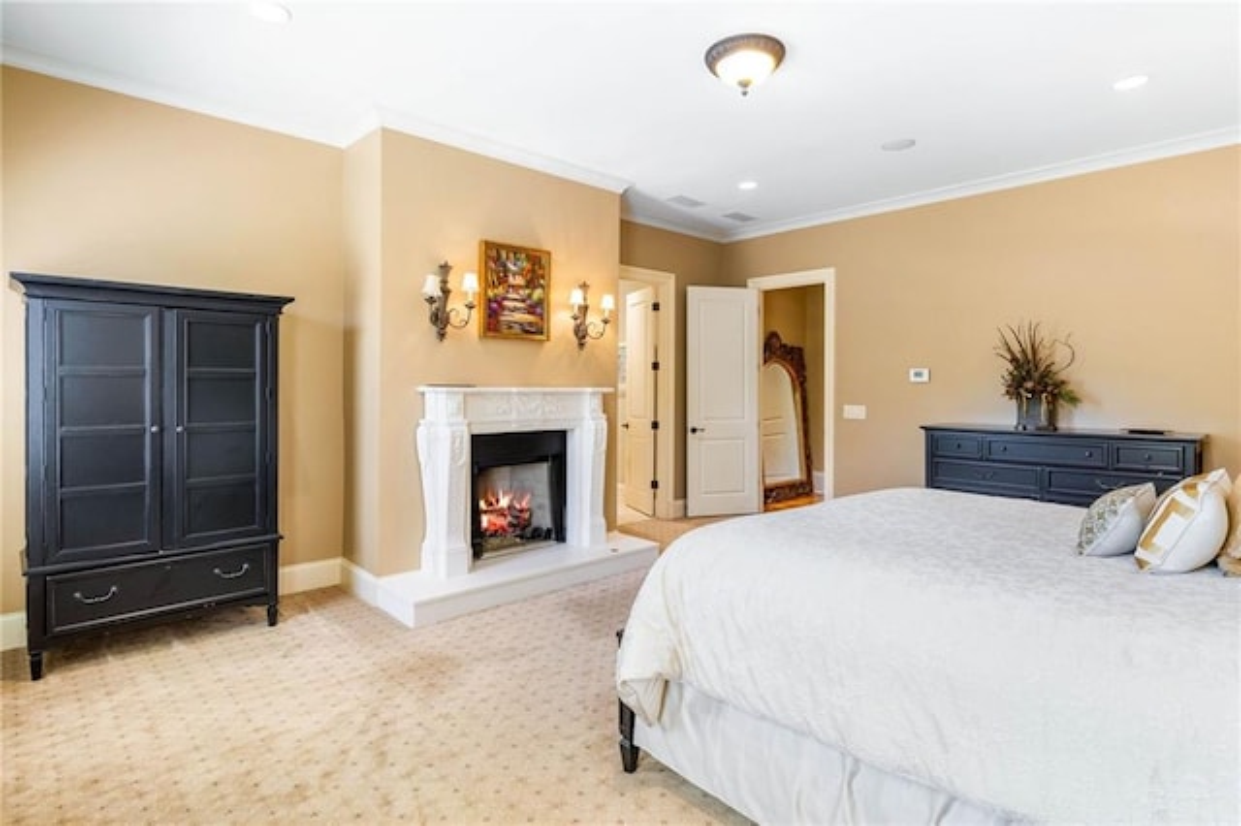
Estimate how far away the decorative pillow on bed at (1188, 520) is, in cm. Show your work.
Opposite edges: (1216, 469), (1166, 573)
Actual size ~ 28.8 cm
Apparent size = sqrt((1216 - 1166)**2 + (573 - 469)**2) = 115 px
Focal length ~ 640 px
Depth = focal length * actual size / apparent size = 640 * 28.8 / 115 = 160.3 cm
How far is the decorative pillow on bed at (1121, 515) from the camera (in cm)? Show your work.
Opposite edges: (1078, 553), (1154, 484)
Actual size ~ 28.5 cm
Apparent size = sqrt((1154 - 1078)**2 + (553 - 484)**2) = 103 px
Depth = focal length * actual size / apparent size = 640 * 28.5 / 103 = 177.1 cm
